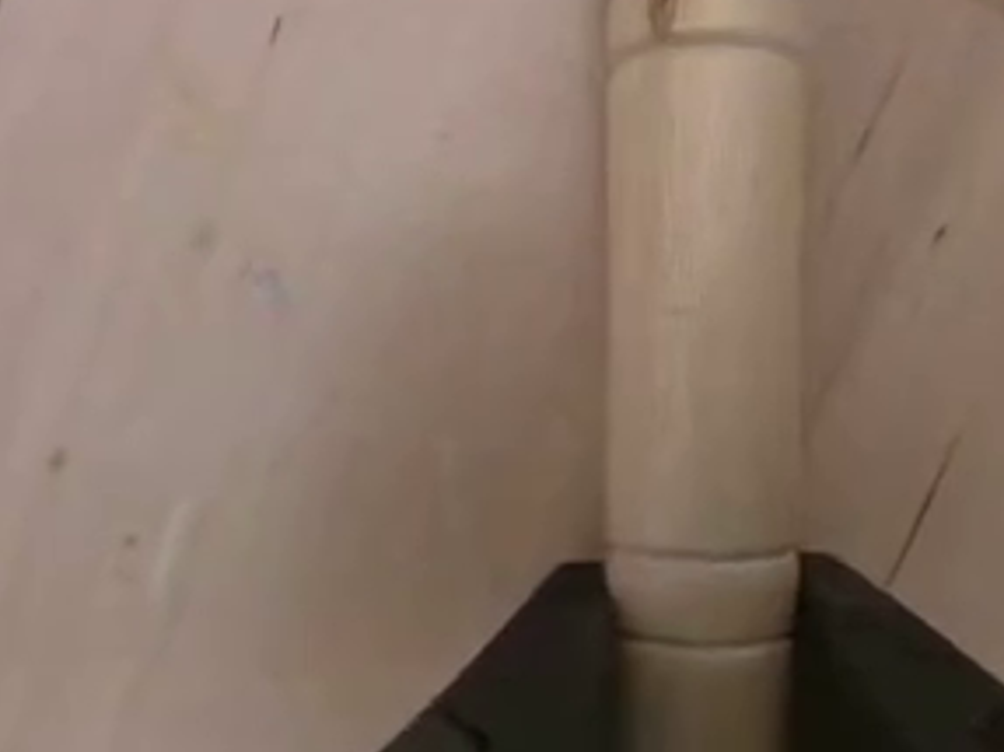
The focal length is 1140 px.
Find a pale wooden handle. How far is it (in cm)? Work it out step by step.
Location: (722, 222)
Opposite edges: (611, 314), (800, 315)
Size in pixels = √((800 − 611)² + (315 − 314)²) = 189 px
Physical size ≈ 1.6 cm
Depth = focal length × physical size ÷ size in pixels = 1140 × 1.6 ÷ 189 = 9.7 cm
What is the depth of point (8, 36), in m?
0.103
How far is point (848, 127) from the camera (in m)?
0.111
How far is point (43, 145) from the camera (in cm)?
10.4
